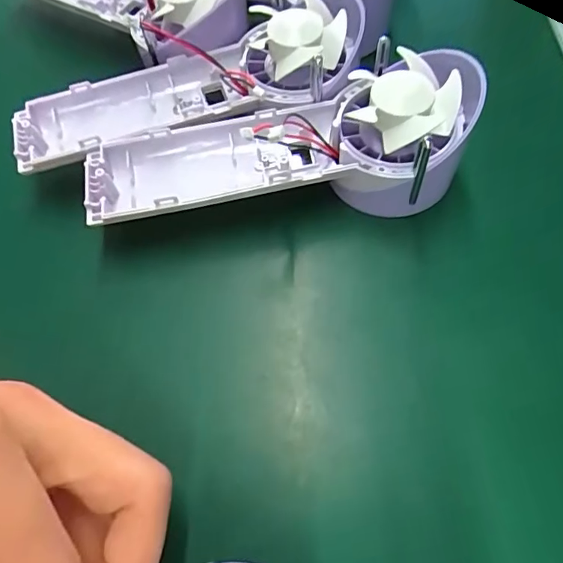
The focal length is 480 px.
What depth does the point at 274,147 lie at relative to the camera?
0.732 feet

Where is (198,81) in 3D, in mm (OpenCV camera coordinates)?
(-43, -105, 250)

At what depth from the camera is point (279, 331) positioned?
0.316m

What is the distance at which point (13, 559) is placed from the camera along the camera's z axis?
11.9 centimetres

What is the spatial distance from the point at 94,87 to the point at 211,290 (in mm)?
123

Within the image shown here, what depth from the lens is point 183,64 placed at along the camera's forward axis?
245 millimetres

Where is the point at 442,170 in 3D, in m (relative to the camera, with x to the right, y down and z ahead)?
(0.071, -0.049, 0.211)

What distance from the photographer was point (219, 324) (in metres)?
0.308

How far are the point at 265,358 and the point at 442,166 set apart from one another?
0.180 meters

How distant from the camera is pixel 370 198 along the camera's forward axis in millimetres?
219

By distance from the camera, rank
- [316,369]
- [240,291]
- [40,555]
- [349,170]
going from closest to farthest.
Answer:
[40,555], [349,170], [240,291], [316,369]

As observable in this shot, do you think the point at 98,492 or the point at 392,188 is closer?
the point at 98,492

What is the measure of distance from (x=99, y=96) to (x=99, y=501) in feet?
0.622

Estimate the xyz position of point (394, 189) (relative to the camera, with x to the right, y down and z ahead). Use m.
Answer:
(0.050, -0.041, 0.213)

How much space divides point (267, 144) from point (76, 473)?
154mm

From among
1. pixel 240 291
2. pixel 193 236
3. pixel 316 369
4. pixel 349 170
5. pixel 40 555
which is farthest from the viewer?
pixel 316 369

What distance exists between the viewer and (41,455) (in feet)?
0.452

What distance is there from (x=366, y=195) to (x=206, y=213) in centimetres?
7.4

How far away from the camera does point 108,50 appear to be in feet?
0.941

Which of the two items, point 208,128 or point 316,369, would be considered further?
point 316,369

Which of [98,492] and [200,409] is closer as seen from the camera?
[98,492]

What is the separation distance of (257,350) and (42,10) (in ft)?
0.815

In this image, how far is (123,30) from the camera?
261 mm
